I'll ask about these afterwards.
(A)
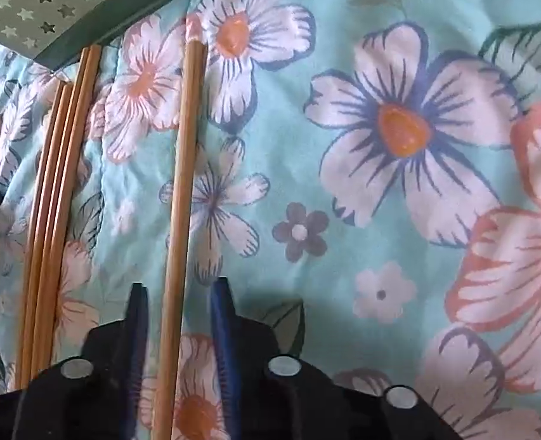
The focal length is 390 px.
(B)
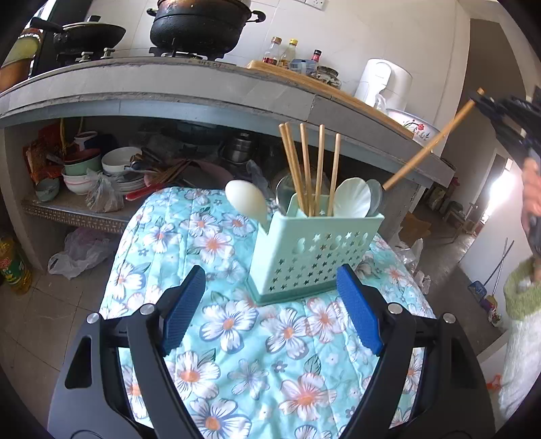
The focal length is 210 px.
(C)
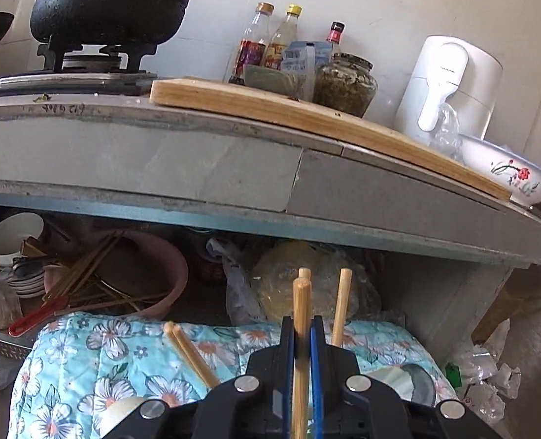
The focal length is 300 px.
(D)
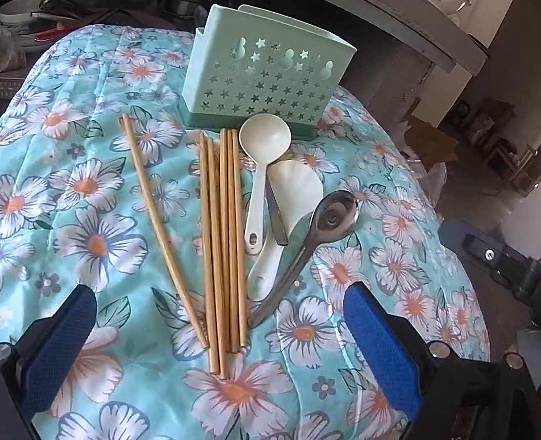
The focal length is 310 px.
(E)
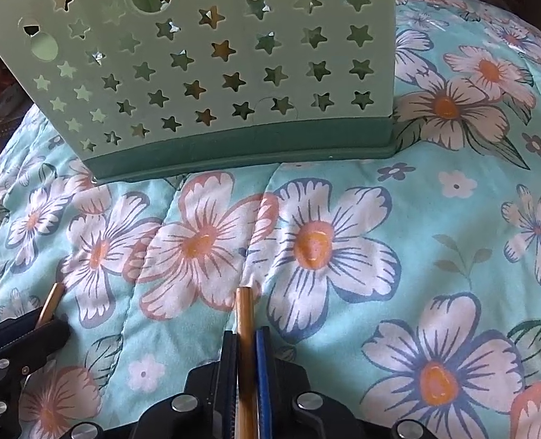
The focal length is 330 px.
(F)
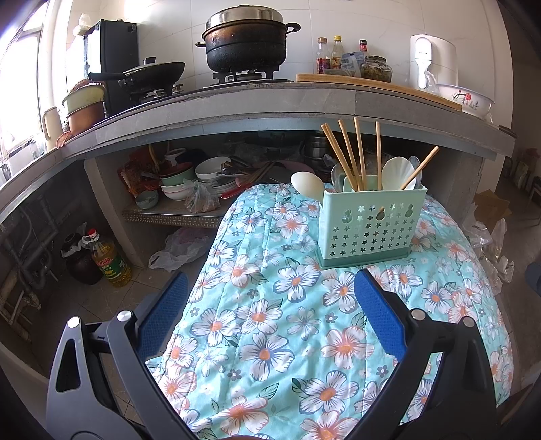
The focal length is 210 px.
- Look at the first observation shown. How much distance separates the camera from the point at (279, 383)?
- 7.7 cm
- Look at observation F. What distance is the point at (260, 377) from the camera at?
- 19.9 cm
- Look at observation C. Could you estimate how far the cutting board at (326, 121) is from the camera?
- 23.8 cm
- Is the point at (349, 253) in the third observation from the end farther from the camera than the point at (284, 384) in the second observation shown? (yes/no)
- yes
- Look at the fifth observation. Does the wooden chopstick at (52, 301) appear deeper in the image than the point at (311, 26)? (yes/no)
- yes
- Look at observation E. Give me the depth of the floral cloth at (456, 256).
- 11.4 cm
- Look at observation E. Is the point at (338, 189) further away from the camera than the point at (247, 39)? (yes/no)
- yes
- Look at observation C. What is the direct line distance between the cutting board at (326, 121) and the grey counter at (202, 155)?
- 10.2 cm
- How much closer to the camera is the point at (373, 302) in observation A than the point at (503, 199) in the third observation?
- 21.4 cm
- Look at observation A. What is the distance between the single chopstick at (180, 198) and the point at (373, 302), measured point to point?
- 7.8 cm
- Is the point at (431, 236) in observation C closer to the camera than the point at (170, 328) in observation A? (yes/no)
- no
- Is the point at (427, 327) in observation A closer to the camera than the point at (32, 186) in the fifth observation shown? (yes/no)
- yes
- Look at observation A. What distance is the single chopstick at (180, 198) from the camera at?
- 14.2 cm
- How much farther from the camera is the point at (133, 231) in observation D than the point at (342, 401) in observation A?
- 14.1 cm
